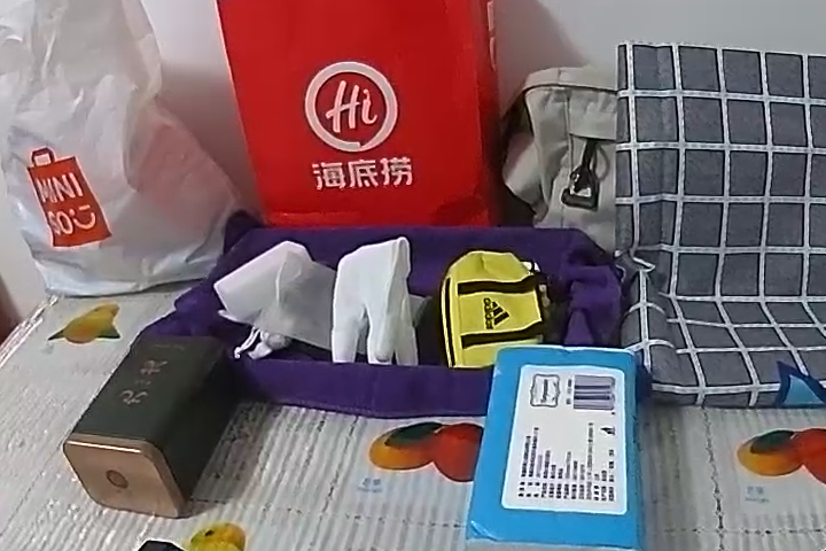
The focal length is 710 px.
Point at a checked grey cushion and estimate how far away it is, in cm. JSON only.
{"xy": [768, 220], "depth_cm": 55.6}
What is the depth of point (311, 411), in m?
0.51
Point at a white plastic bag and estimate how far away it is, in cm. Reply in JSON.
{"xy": [85, 152], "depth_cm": 53.3}
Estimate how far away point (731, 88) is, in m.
0.53
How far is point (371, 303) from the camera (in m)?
0.54
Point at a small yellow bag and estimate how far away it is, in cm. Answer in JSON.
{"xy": [486, 307], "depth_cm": 52.5}
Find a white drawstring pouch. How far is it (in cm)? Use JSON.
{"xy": [269, 284], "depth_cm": 56.9}
